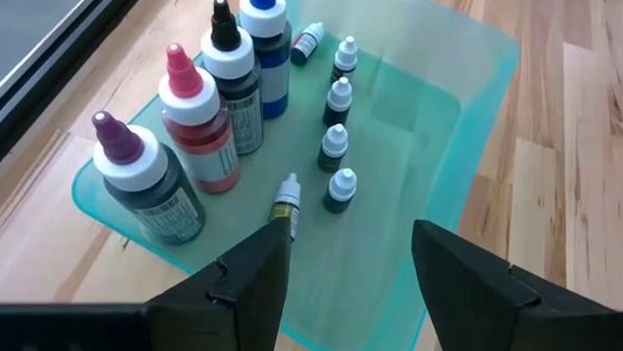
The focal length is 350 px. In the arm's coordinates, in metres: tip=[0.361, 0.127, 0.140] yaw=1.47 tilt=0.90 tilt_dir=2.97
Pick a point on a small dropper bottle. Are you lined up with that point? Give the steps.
Small dropper bottle: at (286, 203)
Going straight down, the gripper lands at: (324, 314)
Error right in the image ~ -0.028 m
Error up in the image ~ 0.067 m
Image right, in the arm's axes = (cos(yaw), sin(yaw)) = (cos(1.47), sin(1.47)) = (0.101, 0.995)
Image up, in the arm's axes = (-sin(yaw), cos(yaw)) = (-0.995, 0.101)
Move = error right * image right + error up * image up = -0.028 * (0.101, 0.995) + 0.067 * (-0.995, 0.101) = (-0.069, -0.021) m
Target = tip + move = (0.361, 0.127) + (-0.069, -0.021) = (0.292, 0.106) m
Distance to move = sqrt((-0.069)**2 + (-0.021)**2) = 0.072 m
Lined up (within 0.02 m)? 0.072 >= 0.02, so no
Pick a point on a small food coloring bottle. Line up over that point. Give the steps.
Small food coloring bottle: at (335, 140)
Going straight down, the gripper lands at: (324, 314)
Error right in the image ~ 0.003 m
Error up in the image ~ 0.103 m
Image right, in the arm's axes = (cos(yaw), sin(yaw)) = (cos(1.47), sin(1.47)) = (0.101, 0.995)
Image up, in the arm's axes = (-sin(yaw), cos(yaw)) = (-0.995, 0.101)
Move = error right * image right + error up * image up = 0.003 * (0.101, 0.995) + 0.103 * (-0.995, 0.101) = (-0.102, 0.013) m
Target = tip + move = (0.361, 0.127) + (-0.102, 0.013) = (0.259, 0.140) m
Distance to move = sqrt((-0.102)**2 + 0.013**2) = 0.103 m
Lined up before moving (within 0.02 m)? 0.103 >= 0.02, so no
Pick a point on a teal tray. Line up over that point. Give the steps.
Teal tray: at (421, 123)
Going straight down, the gripper lands at: (324, 314)
Error right in the image ~ 0.081 m
Error up in the image ~ 0.153 m
Image right, in the arm's axes = (cos(yaw), sin(yaw)) = (cos(1.47), sin(1.47)) = (0.101, 0.995)
Image up, in the arm's axes = (-sin(yaw), cos(yaw)) = (-0.995, 0.101)
Move = error right * image right + error up * image up = 0.081 * (0.101, 0.995) + 0.153 * (-0.995, 0.101) = (-0.144, 0.096) m
Target = tip + move = (0.361, 0.127) + (-0.144, 0.096) = (0.217, 0.223) m
Distance to move = sqrt((-0.144)**2 + 0.096**2) = 0.173 m
Lined up before moving (within 0.02 m)? 0.173 >= 0.02, so no
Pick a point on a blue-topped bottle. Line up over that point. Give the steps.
Blue-topped bottle: at (265, 23)
Going straight down, the gripper lands at: (324, 314)
Error right in the image ~ -0.044 m
Error up in the image ~ 0.141 m
Image right, in the arm's axes = (cos(yaw), sin(yaw)) = (cos(1.47), sin(1.47)) = (0.101, 0.995)
Image up, in the arm's axes = (-sin(yaw), cos(yaw)) = (-0.995, 0.101)
Move = error right * image right + error up * image up = -0.044 * (0.101, 0.995) + 0.141 * (-0.995, 0.101) = (-0.145, -0.030) m
Target = tip + move = (0.361, 0.127) + (-0.145, -0.030) = (0.216, 0.097) m
Distance to move = sqrt((-0.145)**2 + (-0.030)**2) = 0.148 m
Lined up before moving (within 0.02 m)? 0.148 >= 0.02, so no
